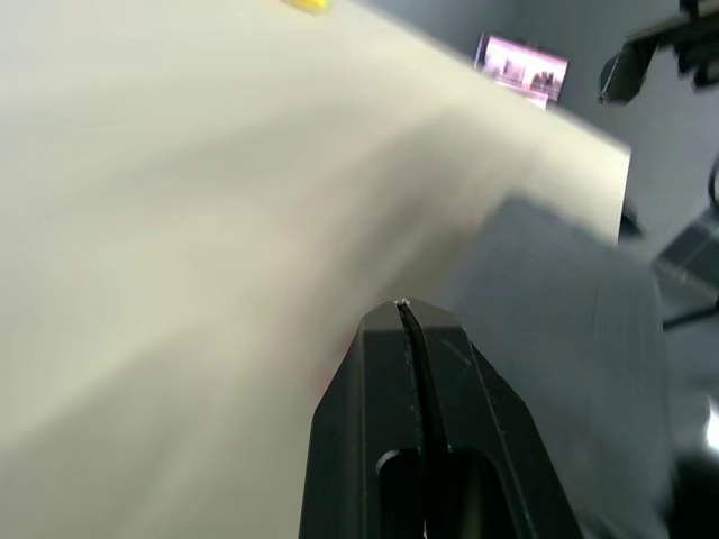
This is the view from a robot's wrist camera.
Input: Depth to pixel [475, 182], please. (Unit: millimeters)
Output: Approximately 374 millimeters.
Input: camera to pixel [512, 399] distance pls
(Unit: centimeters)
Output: The depth is 6.5 centimeters.
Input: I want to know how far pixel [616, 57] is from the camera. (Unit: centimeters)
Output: Roughly 24.2 centimeters.
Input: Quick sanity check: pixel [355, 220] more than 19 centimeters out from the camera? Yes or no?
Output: yes
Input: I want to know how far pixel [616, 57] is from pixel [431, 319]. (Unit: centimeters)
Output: Around 24.2 centimeters.
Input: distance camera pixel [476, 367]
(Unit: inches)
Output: The depth is 2.7 inches.
